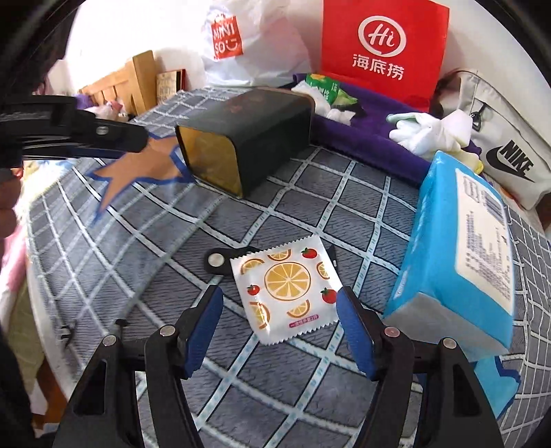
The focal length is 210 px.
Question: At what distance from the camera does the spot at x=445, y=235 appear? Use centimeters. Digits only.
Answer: 9.2

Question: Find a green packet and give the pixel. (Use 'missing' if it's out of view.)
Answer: x=325, y=88

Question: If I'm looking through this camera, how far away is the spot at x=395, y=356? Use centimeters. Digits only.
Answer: 5.7

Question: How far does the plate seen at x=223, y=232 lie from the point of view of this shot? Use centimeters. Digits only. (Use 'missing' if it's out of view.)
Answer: missing

